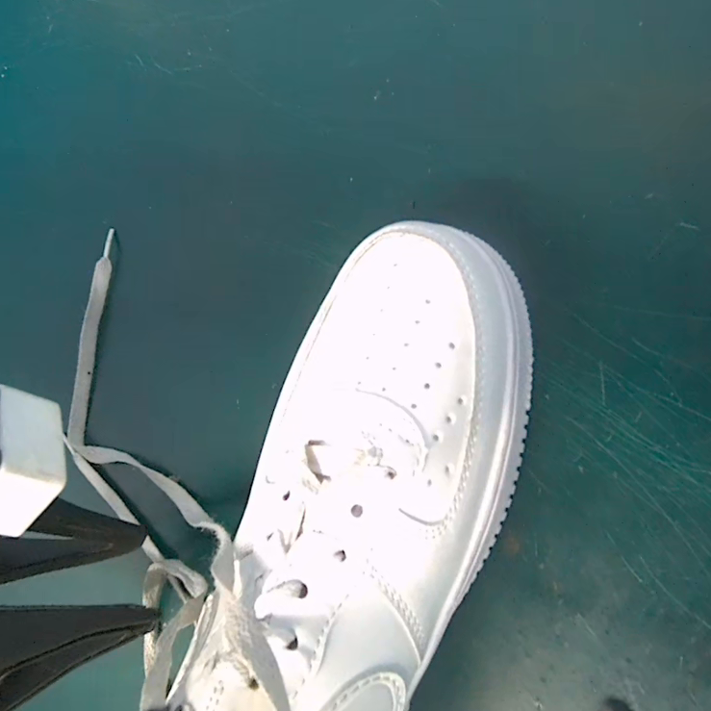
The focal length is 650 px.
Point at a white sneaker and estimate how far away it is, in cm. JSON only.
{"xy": [386, 478], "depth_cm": 19.0}
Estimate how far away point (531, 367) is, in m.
0.238
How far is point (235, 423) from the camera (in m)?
0.304
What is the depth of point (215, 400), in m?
0.312
